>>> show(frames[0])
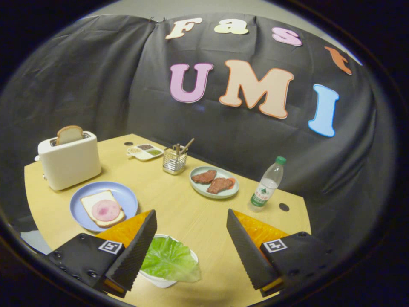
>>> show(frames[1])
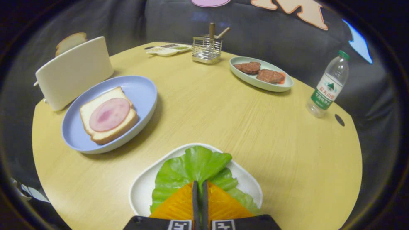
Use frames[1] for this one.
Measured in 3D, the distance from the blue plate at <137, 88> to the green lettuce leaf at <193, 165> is 23.8 cm.
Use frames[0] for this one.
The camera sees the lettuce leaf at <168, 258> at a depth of 22.2 cm.
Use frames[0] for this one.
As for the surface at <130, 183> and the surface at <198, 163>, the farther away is the surface at <198, 163>.
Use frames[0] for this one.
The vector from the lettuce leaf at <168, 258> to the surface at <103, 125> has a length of 106.5 cm.
